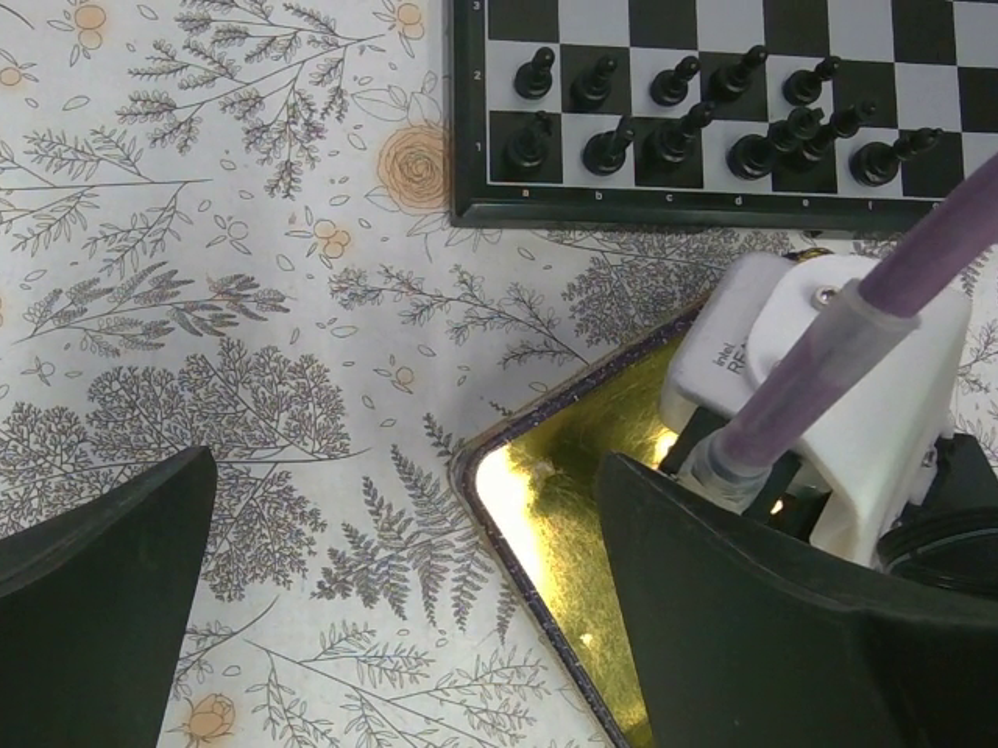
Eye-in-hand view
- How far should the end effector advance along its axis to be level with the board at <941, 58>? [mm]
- Something like 231mm.
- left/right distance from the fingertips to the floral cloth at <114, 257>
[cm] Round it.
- About 13cm left, I think.
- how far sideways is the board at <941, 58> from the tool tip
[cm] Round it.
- Just about 24cm right.
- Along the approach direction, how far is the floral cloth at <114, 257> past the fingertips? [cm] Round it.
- Looks like 14cm.
